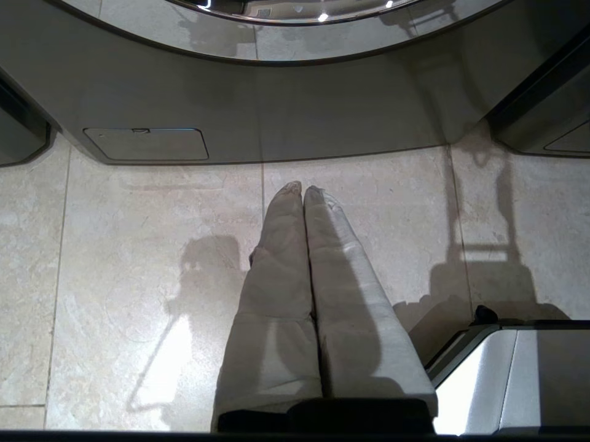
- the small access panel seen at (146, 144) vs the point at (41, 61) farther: The small access panel seen at (146, 144).
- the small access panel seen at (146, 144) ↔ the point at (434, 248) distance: 49.2 cm.
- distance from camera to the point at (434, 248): 69.3 cm.
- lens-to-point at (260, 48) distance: 38.6 cm.
